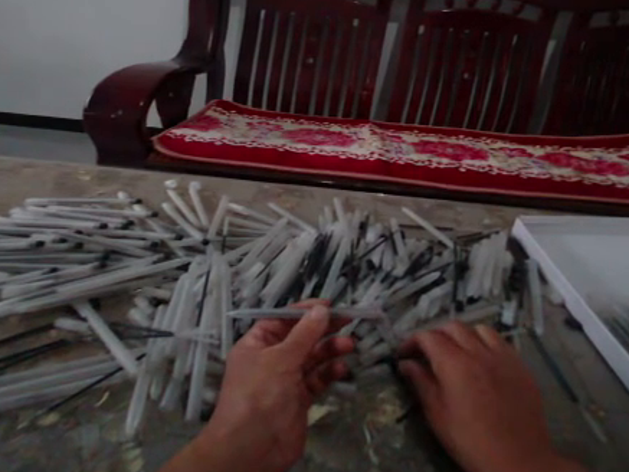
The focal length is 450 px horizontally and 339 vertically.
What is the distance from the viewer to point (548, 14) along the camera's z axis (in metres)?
1.14

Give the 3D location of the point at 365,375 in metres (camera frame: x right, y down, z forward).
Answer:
(0.043, 0.142, 0.437)

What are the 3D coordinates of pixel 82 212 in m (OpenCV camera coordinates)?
(-0.282, -0.042, 0.576)

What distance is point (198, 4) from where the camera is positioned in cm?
114.8

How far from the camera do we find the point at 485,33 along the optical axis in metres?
1.20

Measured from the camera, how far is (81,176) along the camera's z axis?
66.8cm

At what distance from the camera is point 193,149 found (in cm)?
100.1

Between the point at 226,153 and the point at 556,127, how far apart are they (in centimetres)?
107.2

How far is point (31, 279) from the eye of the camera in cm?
47.4

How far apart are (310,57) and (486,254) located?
40.81 inches

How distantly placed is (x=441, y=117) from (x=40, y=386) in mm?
1315

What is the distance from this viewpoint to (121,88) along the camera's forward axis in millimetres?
904

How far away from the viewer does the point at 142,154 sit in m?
0.98

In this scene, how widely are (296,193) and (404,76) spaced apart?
896mm

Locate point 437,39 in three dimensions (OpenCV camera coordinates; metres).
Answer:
(0.379, -0.777, 1.209)

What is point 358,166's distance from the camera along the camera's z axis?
989 millimetres
